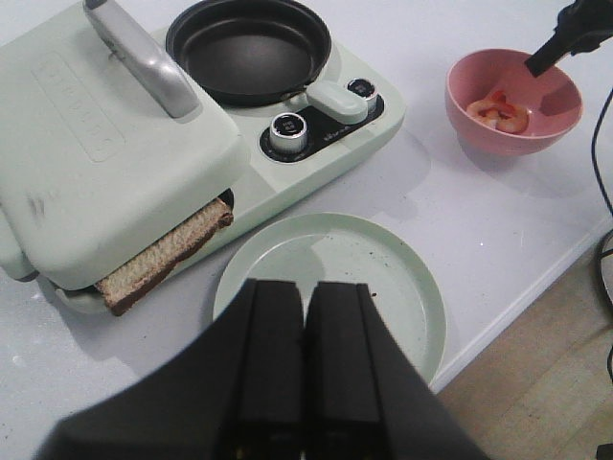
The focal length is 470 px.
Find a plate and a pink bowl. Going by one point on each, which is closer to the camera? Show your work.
Plate: at (307, 249), depth ≈ 43.2 cm
Pink bowl: at (550, 96), depth ≈ 52.1 cm
Comparison: 43.2 < 52.1
Closer to the camera: plate
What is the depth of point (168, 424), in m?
0.063
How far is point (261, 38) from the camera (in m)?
0.524
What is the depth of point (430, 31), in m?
0.638
